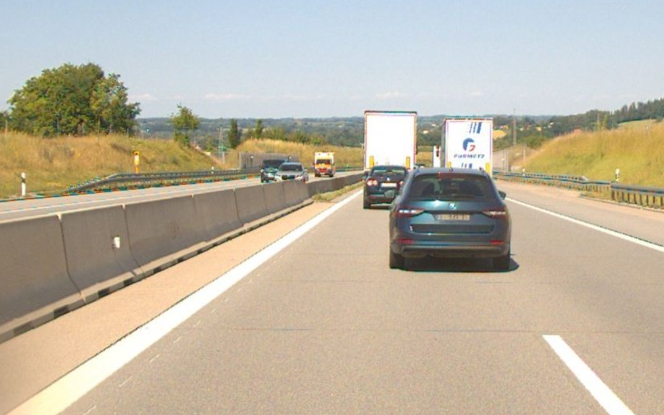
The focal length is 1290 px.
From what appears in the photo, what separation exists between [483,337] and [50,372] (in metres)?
3.81

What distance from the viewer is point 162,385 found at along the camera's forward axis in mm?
9077

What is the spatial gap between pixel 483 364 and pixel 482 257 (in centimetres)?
696

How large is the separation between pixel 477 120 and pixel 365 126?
831cm

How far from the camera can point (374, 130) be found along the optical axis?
2481 inches

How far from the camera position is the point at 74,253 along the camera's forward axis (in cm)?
1499

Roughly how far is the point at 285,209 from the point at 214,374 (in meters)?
31.1

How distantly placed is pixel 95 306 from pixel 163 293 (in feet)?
3.80

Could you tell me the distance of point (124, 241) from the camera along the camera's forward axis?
55.5 feet

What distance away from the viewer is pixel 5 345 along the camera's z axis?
38.2 feet

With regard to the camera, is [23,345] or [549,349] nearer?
[549,349]

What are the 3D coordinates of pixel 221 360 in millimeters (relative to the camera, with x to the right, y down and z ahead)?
(-854, 1138, 10196)

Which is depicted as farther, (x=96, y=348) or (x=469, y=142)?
(x=469, y=142)

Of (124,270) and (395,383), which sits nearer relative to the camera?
(395,383)

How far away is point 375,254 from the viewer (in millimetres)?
22167

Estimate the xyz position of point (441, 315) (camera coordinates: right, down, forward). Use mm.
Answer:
(1133, 1054, 13274)

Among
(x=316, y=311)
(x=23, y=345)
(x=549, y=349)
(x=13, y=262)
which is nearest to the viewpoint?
(x=549, y=349)

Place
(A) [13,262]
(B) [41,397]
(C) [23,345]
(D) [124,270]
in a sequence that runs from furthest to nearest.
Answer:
1. (D) [124,270]
2. (A) [13,262]
3. (C) [23,345]
4. (B) [41,397]

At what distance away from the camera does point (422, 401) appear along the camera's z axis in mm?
8436

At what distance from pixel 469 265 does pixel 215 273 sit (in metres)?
3.91

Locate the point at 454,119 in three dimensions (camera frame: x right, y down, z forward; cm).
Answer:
(661, -453, 6872)

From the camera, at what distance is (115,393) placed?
8.86 metres

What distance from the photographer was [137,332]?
11.9 m
